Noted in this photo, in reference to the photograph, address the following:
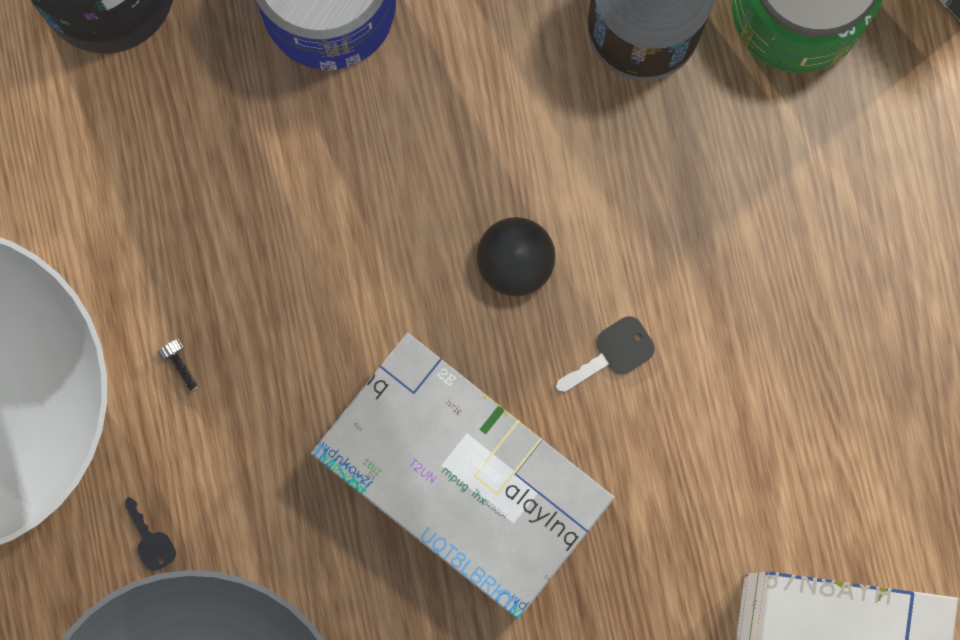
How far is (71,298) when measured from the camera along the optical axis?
1769 mm

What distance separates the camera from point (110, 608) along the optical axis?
1.764 metres

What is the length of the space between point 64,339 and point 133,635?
0.163 m

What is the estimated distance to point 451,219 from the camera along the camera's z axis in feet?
5.970

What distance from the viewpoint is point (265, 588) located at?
1.758 meters

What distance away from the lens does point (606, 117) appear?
1.824 m

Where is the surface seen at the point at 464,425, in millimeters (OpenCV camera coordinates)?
(-8, 55, 1739)

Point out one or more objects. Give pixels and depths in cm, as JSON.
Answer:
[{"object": "box", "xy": [462, 475], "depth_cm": 173.7}, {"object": "ball", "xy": [516, 256], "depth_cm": 177.5}]

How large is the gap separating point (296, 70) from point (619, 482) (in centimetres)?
28.6

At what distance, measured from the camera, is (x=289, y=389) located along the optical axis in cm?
181.2

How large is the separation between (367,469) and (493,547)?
0.077 meters

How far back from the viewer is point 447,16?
1829 millimetres

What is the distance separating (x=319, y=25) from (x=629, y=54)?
6.49 inches

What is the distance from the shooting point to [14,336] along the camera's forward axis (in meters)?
1.809

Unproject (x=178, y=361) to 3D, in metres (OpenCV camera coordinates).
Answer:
(-0.163, 0.022, 1.803)
